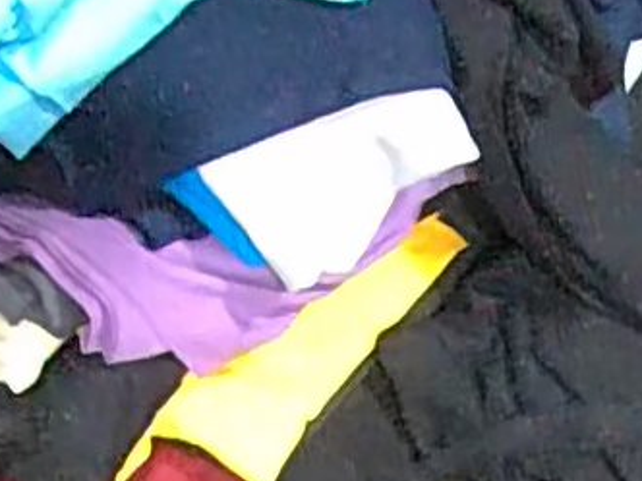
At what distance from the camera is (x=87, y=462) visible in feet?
2.172

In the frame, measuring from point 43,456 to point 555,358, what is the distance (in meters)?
0.334

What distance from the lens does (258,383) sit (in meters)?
0.706

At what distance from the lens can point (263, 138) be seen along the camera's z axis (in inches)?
25.38

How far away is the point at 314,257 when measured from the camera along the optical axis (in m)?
0.681

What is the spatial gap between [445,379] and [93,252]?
10.67 inches

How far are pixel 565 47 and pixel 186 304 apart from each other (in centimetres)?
37.1

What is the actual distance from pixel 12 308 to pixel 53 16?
16.0cm

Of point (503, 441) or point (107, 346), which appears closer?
point (107, 346)

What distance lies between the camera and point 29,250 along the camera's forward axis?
633mm

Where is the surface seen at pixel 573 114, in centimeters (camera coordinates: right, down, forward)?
(18.9, -9.4, 88.2)

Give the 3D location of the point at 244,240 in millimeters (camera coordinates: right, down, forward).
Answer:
(-42, 0, 651)

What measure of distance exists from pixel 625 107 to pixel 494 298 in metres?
0.249

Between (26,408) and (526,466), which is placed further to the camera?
(526,466)

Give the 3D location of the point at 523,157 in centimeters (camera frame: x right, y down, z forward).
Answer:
(14.1, -5.8, 82.3)

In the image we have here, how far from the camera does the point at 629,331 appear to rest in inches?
31.42

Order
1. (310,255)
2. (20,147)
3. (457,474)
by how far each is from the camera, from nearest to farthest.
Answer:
(20,147) < (310,255) < (457,474)

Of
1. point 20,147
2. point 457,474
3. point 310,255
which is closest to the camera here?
point 20,147

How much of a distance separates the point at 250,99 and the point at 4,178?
0.498 ft

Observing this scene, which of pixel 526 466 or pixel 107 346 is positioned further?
pixel 526 466

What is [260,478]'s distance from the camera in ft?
2.344

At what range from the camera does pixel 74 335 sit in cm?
62.9

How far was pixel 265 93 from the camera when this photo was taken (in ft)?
2.113
